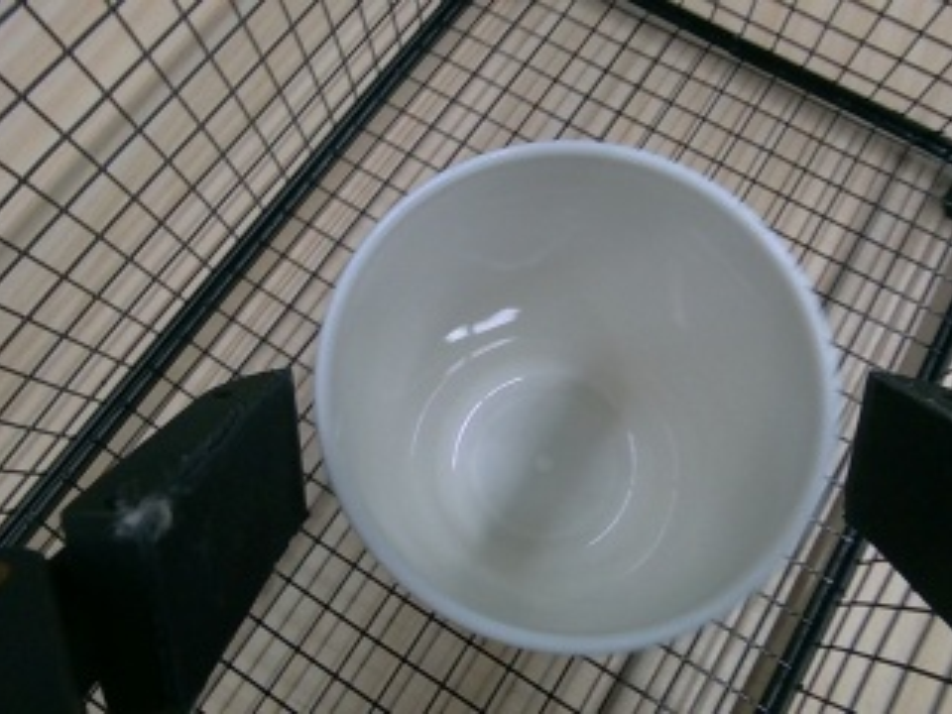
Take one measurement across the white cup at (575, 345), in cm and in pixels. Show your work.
Real span: about 7.2 cm
Edges: (575, 144), (575, 653)
Span in pixels = 653 - 144 = 509 px
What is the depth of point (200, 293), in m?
0.20
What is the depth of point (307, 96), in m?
0.23
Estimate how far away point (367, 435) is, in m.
0.10
